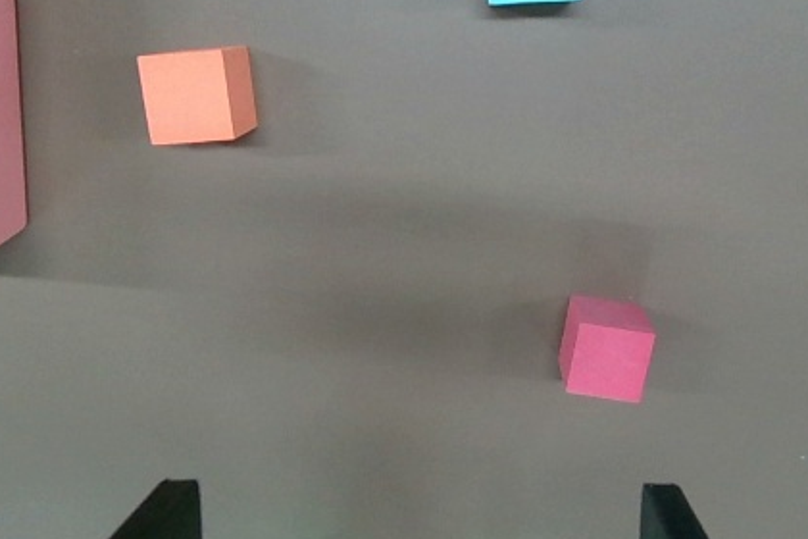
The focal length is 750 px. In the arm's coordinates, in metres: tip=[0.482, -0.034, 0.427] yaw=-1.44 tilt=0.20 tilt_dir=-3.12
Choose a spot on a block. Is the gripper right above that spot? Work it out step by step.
Block: at (199, 93)
Spot straight below the gripper: (469, 138)
Error right in the picture ≈ -0.184 m
Error up in the picture ≈ 0.046 m
Picture right, in the arm's axes = (cos(yaw), sin(yaw)) = (cos(-1.44), sin(-1.44)) = (0.130, -0.991)
Picture up, in the arm's axes = (-sin(yaw), cos(yaw)) = (0.991, 0.130)
Move = error right * picture right + error up * picture up = -0.184 * (0.130, -0.991) + 0.046 * (0.991, 0.130) = (0.022, 0.188) m
Goal = tip + move = (0.482, -0.034) + (0.022, 0.188) = (0.504, 0.154) m
Distance to move = sqrt(0.022^2 + 0.188^2) = 0.189 m
Lined up (within 0.02 m)? 0.189 >= 0.02, so no
